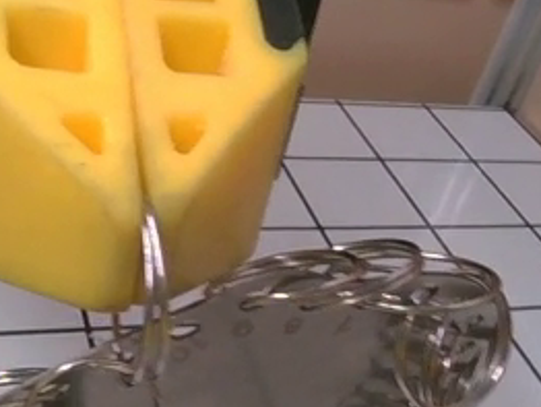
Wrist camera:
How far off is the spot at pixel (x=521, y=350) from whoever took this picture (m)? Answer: 0.584 m.
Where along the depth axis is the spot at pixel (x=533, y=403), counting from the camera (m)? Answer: 0.542 m.
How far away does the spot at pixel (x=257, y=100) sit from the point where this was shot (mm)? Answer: 104 mm.
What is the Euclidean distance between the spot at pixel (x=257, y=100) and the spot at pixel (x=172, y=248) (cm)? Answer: 2.3 cm.
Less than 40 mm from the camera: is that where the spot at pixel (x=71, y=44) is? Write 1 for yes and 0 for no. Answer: 0
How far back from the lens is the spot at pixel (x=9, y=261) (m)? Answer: 0.099 m.
